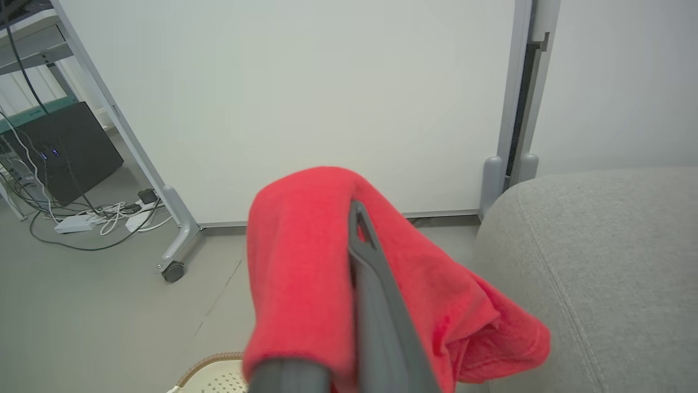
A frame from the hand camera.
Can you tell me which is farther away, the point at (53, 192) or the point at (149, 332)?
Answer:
the point at (53, 192)
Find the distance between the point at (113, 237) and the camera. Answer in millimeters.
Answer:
1080 millimeters
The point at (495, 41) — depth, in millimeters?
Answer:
501 millimeters
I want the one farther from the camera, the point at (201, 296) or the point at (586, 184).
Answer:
the point at (201, 296)
